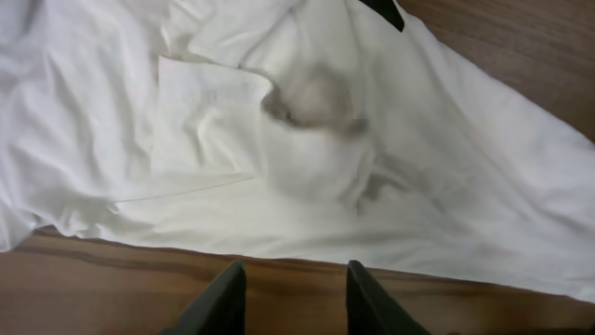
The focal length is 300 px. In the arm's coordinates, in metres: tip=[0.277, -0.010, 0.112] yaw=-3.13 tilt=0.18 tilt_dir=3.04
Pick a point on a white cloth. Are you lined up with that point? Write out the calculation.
White cloth: pixel (150, 162)
Going straight down, the gripper lands at: (263, 133)
Error right in the picture ≈ -0.076 m
Error up in the picture ≈ -0.015 m
Picture right, in the arm's axes = (cos(yaw), sin(yaw)) = (cos(-3.13), sin(-3.13)) = (-1.000, -0.012)
Picture up, in the arm's axes = (-sin(yaw), cos(yaw)) = (0.012, -1.000)
Move = error right × picture right + error up × picture up = -0.076 × (-1.000, -0.012) + (-0.015) × (0.012, -1.000) = (0.076, 0.016) m
Target = tip + move = (0.277, -0.010) + (0.076, 0.016) = (0.353, 0.006) m
Length of the move = √(0.076² + 0.016²) = 0.078 m
Lined up (within 0.02 m)? 0.078 ≥ 0.02, so no
